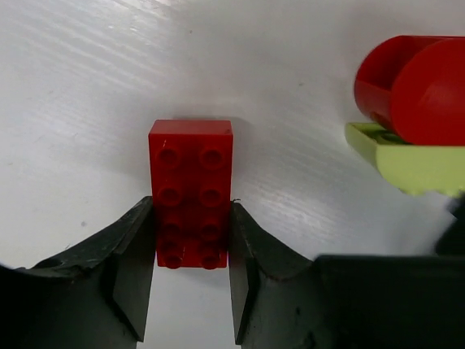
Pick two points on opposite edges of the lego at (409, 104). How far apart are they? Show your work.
True size ≈ 4.3 cm
Edge pixels: (409, 36), (409, 142)
Size in the image = 142 − 36 = 106 px
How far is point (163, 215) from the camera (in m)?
0.14
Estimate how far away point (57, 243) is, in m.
0.18
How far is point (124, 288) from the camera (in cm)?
8.6
